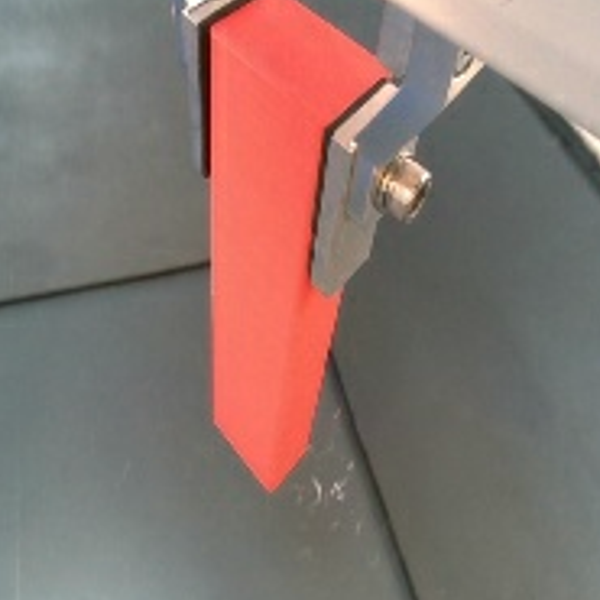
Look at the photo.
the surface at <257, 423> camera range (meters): 0.20
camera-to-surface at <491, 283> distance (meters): 0.37
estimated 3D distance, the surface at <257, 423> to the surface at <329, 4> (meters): 0.40
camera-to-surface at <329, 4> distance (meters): 0.50
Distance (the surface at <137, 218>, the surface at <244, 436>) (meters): 0.26
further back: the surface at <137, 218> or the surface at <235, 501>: surface at <137, 218>
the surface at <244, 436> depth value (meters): 0.21
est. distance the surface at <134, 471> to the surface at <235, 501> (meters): 0.07
